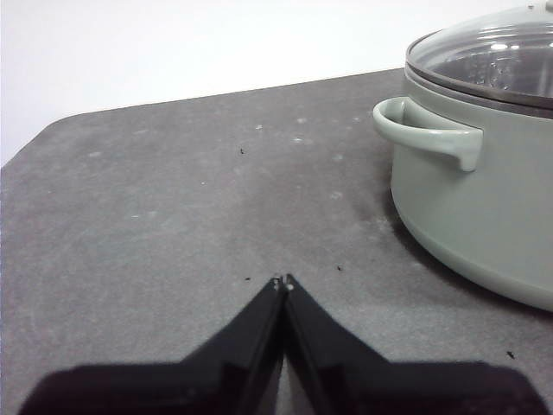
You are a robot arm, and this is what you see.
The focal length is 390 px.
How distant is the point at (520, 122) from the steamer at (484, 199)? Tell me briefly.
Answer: Roughly 1.8 in in a straight line.
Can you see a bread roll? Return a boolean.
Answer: False
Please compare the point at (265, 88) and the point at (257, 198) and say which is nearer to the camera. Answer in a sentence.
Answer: The point at (257, 198) is in front.
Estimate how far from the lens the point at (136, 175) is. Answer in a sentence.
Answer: It's about 19.1 in away.
